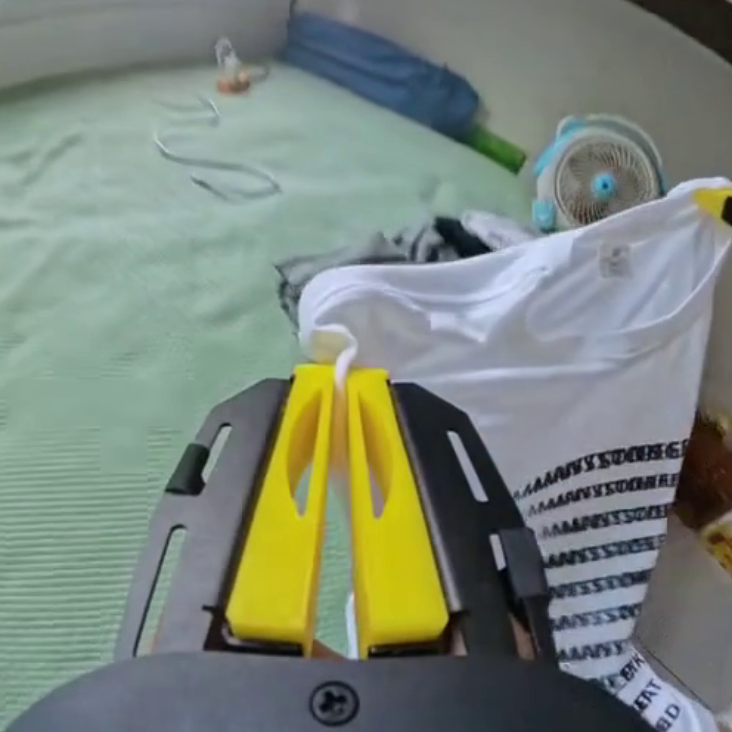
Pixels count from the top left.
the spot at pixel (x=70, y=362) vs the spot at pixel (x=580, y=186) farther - the spot at pixel (x=580, y=186)
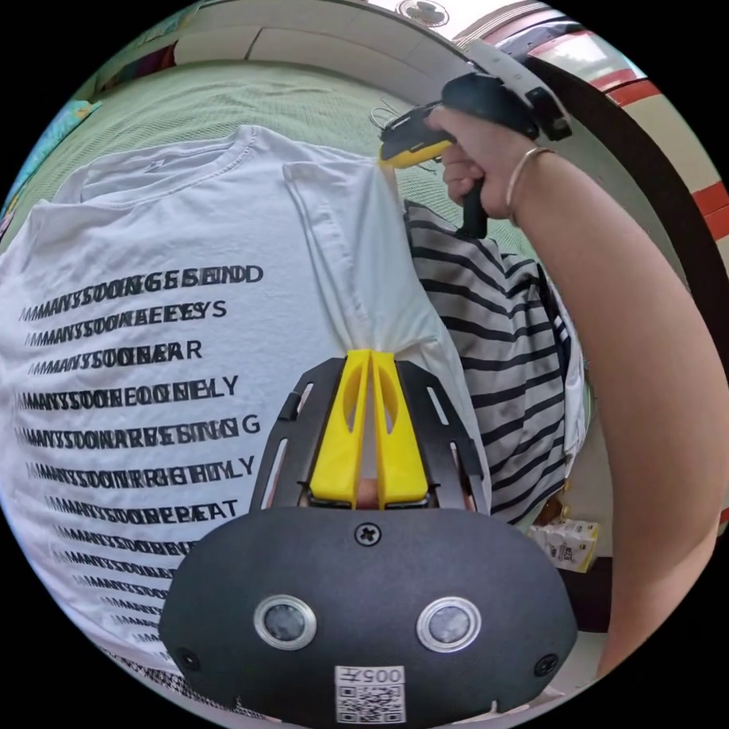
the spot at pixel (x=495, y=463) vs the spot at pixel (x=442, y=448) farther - the spot at pixel (x=495, y=463)
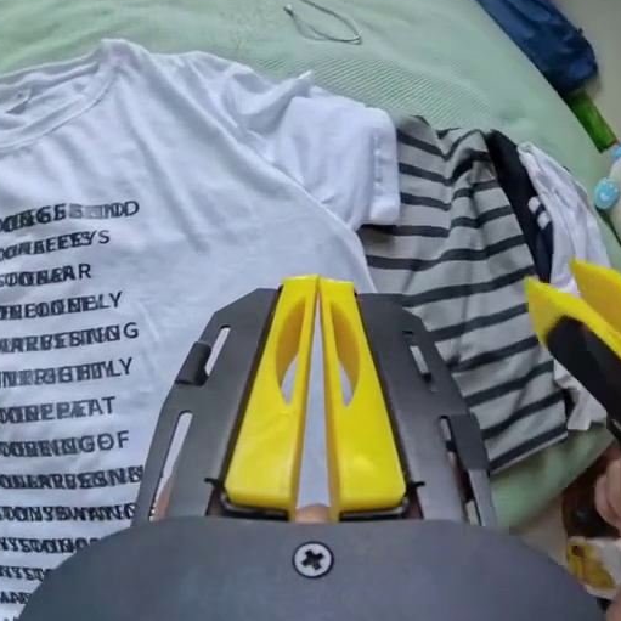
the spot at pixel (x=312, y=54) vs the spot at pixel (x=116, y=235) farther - the spot at pixel (x=312, y=54)
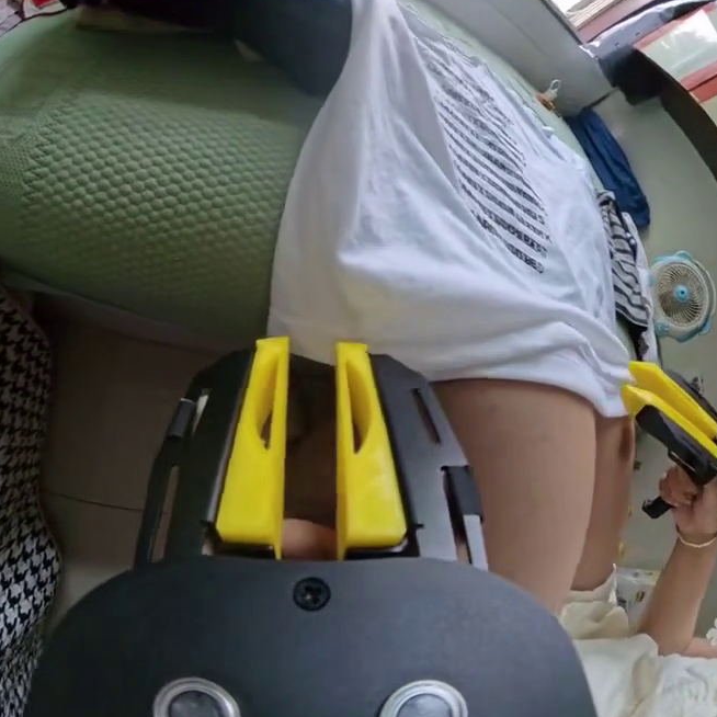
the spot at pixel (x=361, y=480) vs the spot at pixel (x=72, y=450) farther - the spot at pixel (x=72, y=450)
